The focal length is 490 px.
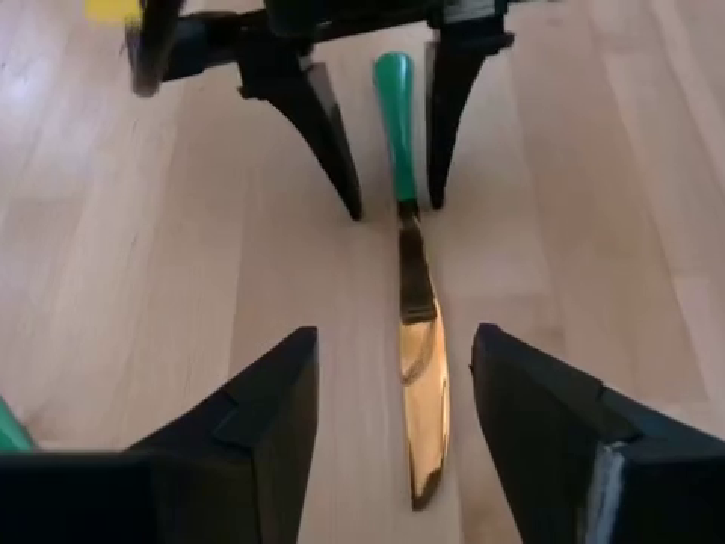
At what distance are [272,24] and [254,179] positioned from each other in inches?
3.65

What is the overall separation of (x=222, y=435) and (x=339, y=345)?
0.148m

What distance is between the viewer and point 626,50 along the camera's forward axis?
263mm

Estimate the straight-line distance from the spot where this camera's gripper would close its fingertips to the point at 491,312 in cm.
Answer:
10.8

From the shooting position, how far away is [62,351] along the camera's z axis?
223 millimetres

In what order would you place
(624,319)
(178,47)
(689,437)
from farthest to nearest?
(624,319)
(178,47)
(689,437)

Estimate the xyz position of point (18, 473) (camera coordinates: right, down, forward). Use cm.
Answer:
(-2.4, 1.4, 3.4)

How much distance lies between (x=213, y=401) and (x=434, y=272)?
0.520 ft

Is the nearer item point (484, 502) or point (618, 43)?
point (484, 502)

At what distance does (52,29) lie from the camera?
0.338 meters

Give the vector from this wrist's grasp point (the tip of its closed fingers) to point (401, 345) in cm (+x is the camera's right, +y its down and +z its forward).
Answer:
(0.8, 1.2, 9.5)

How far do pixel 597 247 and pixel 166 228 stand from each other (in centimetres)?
20.4

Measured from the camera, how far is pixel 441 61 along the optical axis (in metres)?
0.185

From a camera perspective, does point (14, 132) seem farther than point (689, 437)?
Yes

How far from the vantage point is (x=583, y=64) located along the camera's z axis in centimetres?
26.2

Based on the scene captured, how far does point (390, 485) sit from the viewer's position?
7.18 inches

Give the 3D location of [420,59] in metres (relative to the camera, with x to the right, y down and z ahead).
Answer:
(0.033, -0.120, 0.279)

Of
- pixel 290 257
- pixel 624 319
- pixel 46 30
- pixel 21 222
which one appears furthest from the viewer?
pixel 46 30

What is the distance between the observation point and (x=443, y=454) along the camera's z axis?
18.4 cm

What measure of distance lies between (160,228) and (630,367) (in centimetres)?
22.2

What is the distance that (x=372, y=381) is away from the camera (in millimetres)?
200

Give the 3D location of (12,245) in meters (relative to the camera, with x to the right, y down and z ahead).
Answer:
(-0.186, -0.014, 0.255)

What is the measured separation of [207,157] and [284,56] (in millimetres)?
102

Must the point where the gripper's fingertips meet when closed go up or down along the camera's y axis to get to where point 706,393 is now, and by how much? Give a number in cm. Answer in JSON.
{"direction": "down", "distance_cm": 2.7}

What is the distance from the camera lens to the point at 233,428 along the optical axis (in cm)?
6.3

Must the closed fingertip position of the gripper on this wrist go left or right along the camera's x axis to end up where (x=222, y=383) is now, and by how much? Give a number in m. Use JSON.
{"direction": "left", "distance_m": 0.067}

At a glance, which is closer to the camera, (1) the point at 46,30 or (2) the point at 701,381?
(2) the point at 701,381
